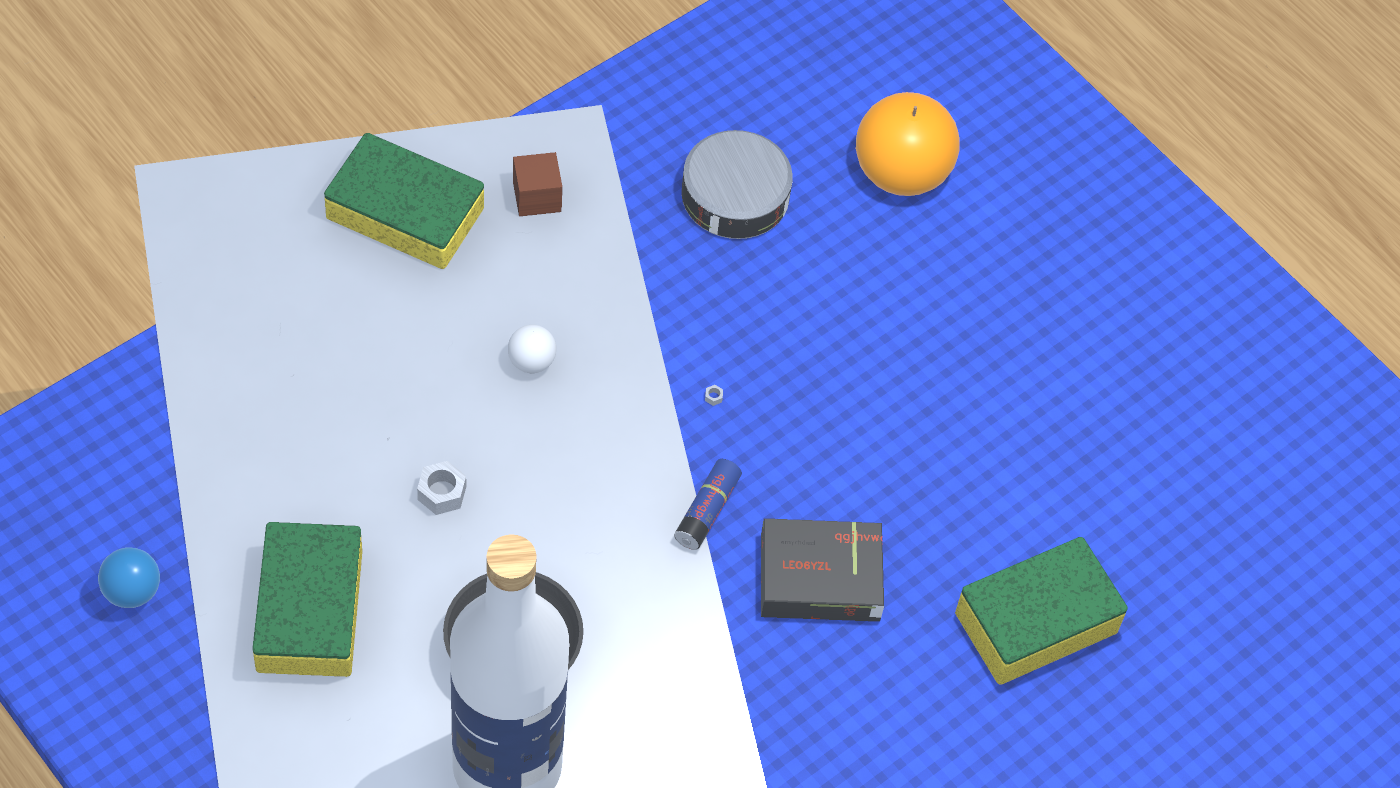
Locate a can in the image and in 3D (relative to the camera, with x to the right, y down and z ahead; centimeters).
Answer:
(736, 184), at (2.8, -16.2, 220.4)

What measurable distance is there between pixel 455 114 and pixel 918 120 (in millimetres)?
931

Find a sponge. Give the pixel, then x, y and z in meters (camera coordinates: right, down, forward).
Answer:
(404, 200), at (-0.226, -0.148, 2.176)

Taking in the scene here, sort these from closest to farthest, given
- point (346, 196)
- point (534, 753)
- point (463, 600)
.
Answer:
point (534, 753) < point (463, 600) < point (346, 196)

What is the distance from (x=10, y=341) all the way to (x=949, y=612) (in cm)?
118.3

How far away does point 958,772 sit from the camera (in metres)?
1.995

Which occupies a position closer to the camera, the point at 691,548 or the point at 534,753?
the point at 534,753

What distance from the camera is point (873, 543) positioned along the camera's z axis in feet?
6.745

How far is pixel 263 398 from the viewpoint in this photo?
2.115 metres

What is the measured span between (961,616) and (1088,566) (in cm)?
9.8

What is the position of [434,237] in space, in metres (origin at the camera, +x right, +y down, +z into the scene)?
(-0.201, -0.119, 2.159)

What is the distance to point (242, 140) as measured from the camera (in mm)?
2985

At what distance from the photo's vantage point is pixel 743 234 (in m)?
2.211

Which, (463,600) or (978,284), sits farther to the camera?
(978,284)

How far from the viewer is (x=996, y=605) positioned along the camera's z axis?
6.633 feet

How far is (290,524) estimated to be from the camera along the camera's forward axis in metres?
2.021

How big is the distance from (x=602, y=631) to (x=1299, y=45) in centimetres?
144.4

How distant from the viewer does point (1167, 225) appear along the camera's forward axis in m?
2.254

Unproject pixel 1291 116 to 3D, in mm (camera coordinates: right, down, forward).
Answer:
(643, -301, 3094)
